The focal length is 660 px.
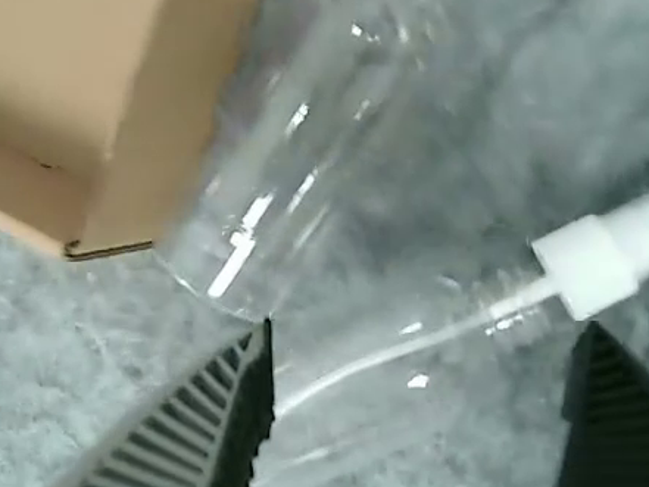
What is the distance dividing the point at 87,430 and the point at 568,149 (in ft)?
0.606

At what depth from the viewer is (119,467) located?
0.092 metres

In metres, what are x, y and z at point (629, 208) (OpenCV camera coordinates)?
(0.076, -0.009, 0.165)

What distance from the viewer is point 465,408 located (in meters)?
0.192

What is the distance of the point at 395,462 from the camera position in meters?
0.202

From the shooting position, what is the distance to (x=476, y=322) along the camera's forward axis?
0.188 metres

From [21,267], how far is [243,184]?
9.1 centimetres

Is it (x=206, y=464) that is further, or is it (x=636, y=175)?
(x=636, y=175)

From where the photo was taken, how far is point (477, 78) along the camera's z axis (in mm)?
178

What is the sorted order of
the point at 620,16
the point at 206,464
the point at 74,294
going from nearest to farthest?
the point at 206,464, the point at 620,16, the point at 74,294

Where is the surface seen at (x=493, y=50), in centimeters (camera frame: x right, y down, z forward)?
(4.5, -5.1, 17.6)

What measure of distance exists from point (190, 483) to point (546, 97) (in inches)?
5.25

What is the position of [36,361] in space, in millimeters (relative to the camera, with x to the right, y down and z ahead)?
(-103, 42, 239)

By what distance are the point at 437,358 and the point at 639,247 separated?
0.207 ft

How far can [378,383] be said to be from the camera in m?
0.199

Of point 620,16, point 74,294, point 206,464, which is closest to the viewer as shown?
point 206,464

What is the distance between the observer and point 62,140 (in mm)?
220

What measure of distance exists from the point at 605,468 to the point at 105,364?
183 millimetres

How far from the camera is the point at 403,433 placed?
0.654 feet

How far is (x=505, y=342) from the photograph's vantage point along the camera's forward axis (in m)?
0.186

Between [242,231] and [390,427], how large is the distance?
0.245 ft
